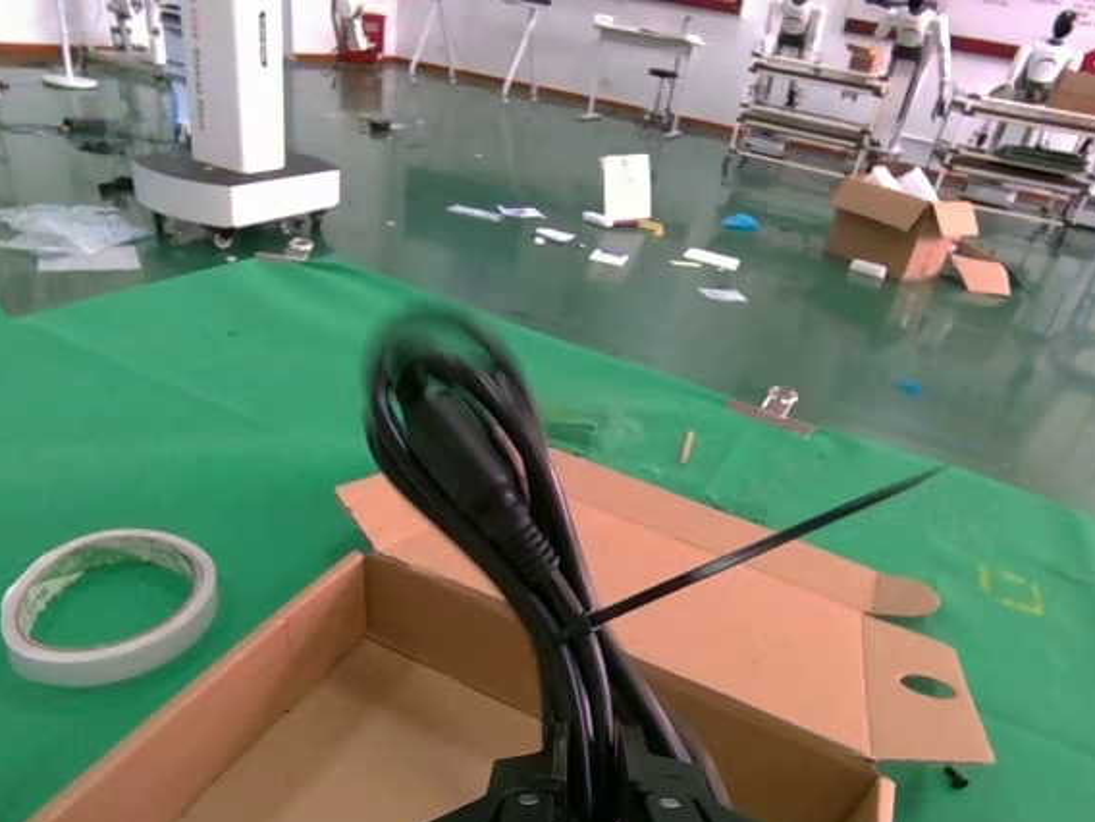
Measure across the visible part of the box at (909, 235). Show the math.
Physical size ≈ 59.3 cm
Opposite edges: (836, 218), (952, 245)
Size in pixels = √((952 - 836)² + (245 - 218)²) = 119 px
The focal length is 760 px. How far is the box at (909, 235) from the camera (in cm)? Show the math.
Distance = focal length × physical size / size in pixels = 760 × 59.3 / 119 = 378.7 cm
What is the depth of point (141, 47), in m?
4.788
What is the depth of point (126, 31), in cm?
471.5
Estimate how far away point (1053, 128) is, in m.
5.293
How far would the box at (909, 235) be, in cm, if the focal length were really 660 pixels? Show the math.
Distance = focal length × physical size / size in pixels = 660 × 59.3 / 119 = 328.9 cm
